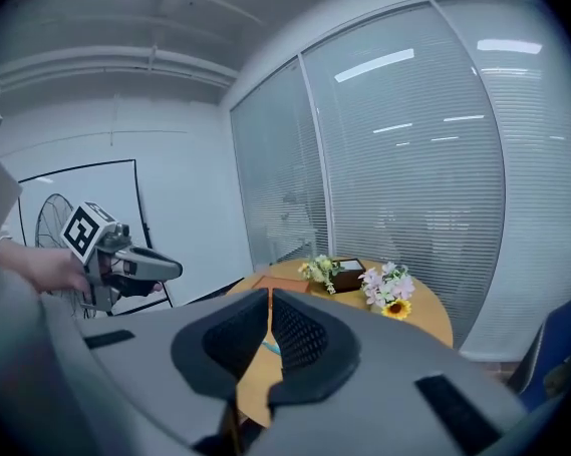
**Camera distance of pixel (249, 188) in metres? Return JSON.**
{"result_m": 1.67}

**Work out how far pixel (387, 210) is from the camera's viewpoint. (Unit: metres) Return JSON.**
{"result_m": 0.83}

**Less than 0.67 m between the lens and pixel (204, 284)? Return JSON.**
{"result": false}

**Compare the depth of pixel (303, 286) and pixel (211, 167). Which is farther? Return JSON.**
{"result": "pixel (211, 167)"}

